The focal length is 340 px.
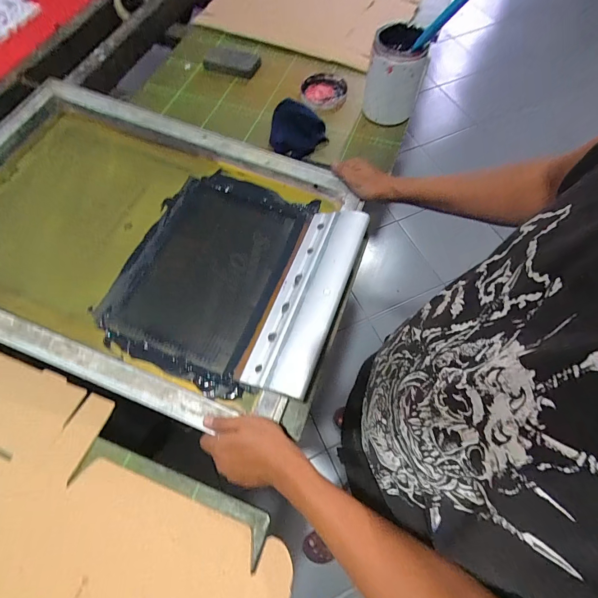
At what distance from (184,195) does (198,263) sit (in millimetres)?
145

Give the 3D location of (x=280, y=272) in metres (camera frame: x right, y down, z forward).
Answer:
(-0.029, -0.043, 0.556)

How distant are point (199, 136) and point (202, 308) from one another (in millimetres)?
334

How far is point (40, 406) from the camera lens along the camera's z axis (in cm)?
48.0

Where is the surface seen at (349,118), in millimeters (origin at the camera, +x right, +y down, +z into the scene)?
(110, -396, 756)

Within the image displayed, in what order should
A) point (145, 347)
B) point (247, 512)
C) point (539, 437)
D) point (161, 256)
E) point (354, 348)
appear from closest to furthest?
point (539, 437) < point (247, 512) < point (145, 347) < point (161, 256) < point (354, 348)

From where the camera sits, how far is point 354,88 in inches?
29.14

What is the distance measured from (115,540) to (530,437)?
0.46 meters

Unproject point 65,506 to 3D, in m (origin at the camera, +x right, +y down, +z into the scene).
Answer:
(-0.287, 0.254, 0.423)

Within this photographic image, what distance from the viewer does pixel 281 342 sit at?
18.50 inches

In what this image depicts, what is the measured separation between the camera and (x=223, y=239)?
0.58 m

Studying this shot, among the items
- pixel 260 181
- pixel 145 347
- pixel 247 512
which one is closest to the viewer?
pixel 247 512

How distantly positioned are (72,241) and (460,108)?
7.691 feet

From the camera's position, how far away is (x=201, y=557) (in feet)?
1.31

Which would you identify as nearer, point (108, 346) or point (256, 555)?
point (256, 555)

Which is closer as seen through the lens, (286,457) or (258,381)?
(286,457)

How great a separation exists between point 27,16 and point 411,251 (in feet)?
5.45

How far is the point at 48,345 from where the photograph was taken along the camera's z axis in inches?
18.47

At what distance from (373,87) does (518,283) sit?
54.5cm

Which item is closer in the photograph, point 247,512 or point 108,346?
point 247,512

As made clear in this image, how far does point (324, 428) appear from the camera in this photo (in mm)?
1306

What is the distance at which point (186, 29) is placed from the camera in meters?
0.83

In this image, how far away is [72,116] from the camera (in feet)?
2.11
